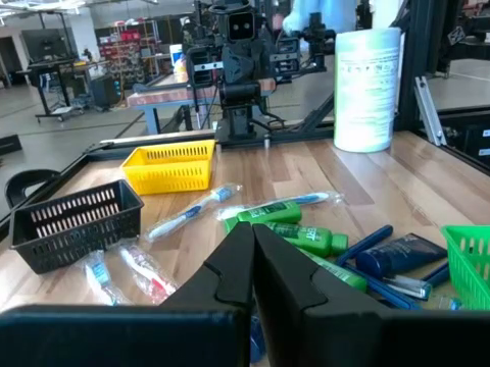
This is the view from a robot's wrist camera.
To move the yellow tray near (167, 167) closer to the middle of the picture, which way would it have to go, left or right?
right

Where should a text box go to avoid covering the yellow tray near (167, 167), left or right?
right

